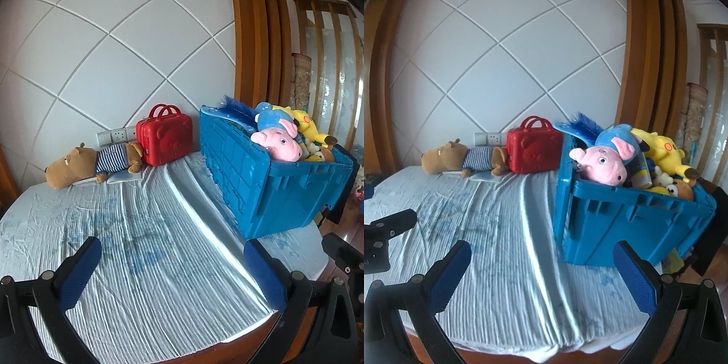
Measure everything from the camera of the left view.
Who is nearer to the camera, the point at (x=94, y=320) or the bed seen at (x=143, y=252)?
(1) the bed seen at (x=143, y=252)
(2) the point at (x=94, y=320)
2
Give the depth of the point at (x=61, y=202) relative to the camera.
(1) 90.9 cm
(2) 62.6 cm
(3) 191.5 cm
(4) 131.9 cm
2
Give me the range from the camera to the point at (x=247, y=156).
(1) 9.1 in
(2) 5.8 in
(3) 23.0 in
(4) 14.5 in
4
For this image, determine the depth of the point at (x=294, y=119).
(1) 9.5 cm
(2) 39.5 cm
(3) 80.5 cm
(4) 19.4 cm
2
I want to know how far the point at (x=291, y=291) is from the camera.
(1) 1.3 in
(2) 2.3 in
2
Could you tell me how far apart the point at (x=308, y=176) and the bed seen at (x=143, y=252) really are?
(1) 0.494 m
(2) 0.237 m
1
